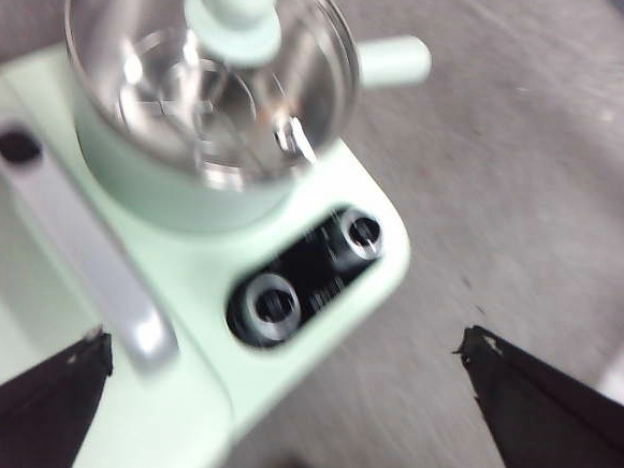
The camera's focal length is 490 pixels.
(1) What's the z-distance of the small knob near (234,13) from the camera (metres)?
Solution: Around 0.230 meters
(2) The small knob near (234,13) — how much sideways and how much up or down to line up (metres)?
Solution: Left: 0.026 meters, up: 0.085 meters
